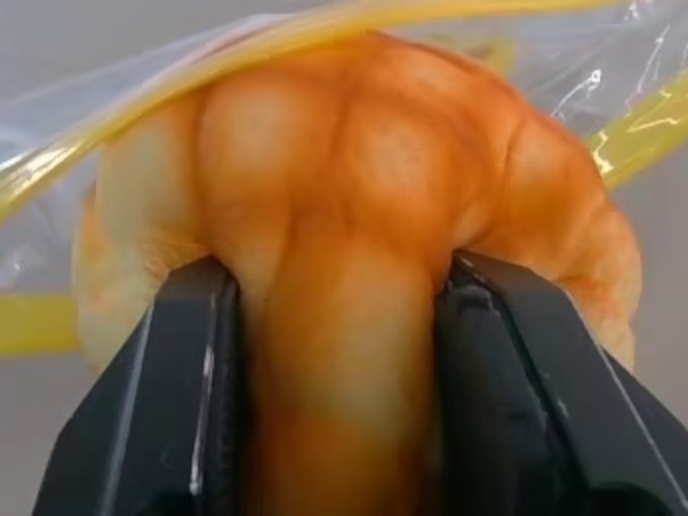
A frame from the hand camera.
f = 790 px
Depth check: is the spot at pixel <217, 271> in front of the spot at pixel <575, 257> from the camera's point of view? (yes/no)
yes
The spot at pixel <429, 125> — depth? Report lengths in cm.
8.8 cm
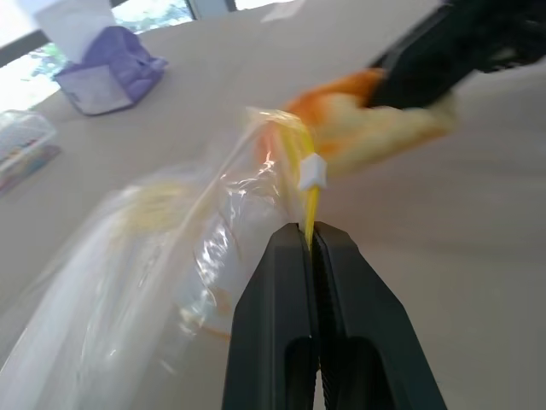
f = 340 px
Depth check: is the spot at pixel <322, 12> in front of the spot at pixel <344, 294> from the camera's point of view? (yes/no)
no
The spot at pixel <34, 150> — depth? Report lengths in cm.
38.3 cm
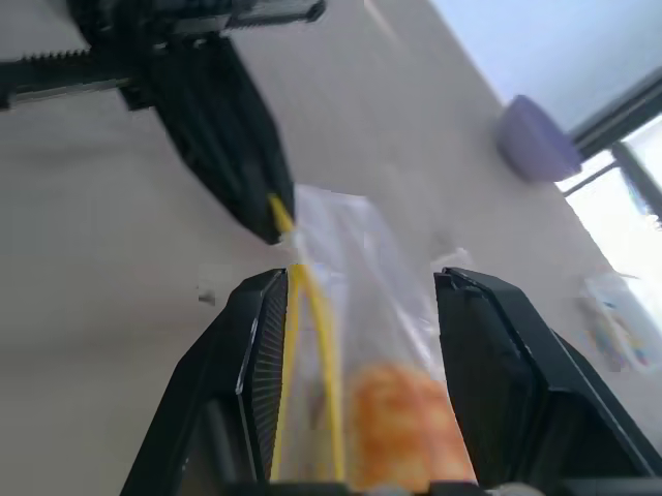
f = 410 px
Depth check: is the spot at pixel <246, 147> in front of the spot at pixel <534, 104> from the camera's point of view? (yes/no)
yes
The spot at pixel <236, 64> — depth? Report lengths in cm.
15.2 cm
